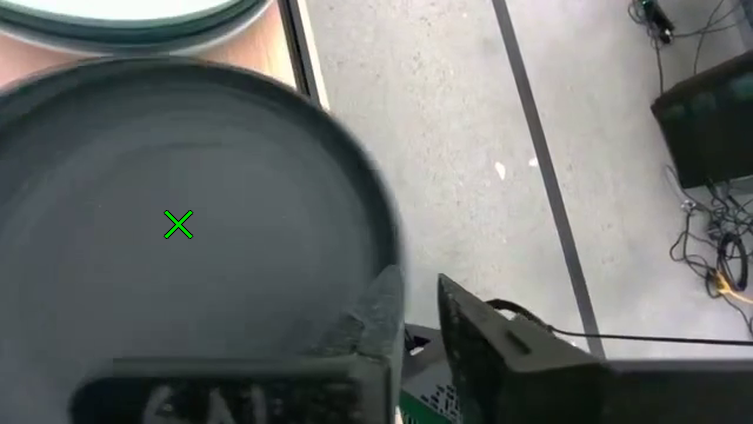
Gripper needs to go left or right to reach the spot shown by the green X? left
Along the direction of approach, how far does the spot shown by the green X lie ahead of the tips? ~3.7 in
